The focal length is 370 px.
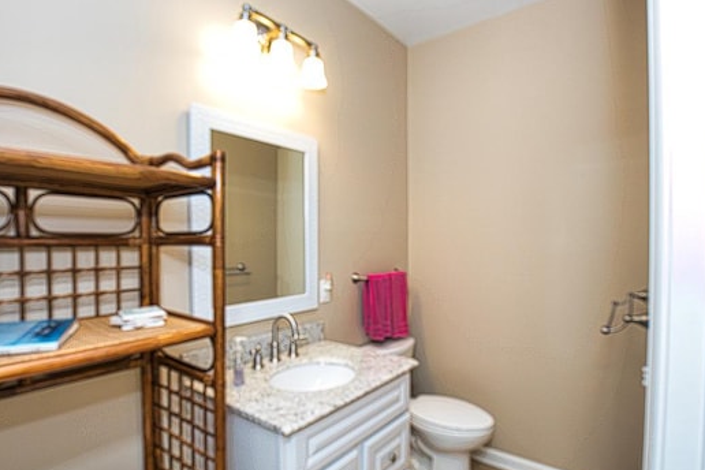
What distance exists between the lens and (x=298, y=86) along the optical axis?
5.75 feet

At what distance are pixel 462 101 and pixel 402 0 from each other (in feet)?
2.19

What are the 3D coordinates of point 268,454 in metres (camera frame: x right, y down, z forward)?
(-0.25, 0.64, 1.05)

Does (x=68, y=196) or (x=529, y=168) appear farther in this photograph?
(x=529, y=168)

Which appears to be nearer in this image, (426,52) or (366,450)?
(366,450)

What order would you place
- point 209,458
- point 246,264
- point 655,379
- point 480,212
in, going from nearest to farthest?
point 655,379 < point 209,458 < point 246,264 < point 480,212

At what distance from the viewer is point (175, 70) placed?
1249 millimetres

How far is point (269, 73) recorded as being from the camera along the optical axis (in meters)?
1.61

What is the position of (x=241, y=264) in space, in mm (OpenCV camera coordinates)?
(-468, 124, 1519)

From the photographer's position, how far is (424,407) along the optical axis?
6.74ft

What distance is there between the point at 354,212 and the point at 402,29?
1193 mm

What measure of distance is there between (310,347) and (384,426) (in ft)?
1.62

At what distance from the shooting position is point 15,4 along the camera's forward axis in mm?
914

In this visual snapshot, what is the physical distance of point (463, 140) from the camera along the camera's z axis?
2.36 m

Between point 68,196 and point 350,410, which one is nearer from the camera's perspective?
point 68,196

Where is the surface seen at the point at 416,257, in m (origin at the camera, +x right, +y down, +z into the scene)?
(0.42, 0.16, 2.54)

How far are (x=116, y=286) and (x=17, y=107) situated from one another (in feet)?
1.75

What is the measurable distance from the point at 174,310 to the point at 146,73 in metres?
0.78

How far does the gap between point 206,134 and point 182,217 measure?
32cm

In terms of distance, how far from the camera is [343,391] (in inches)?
49.2

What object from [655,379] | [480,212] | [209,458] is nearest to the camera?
[655,379]

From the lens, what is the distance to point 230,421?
1158 mm

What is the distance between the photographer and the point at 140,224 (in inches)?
44.7
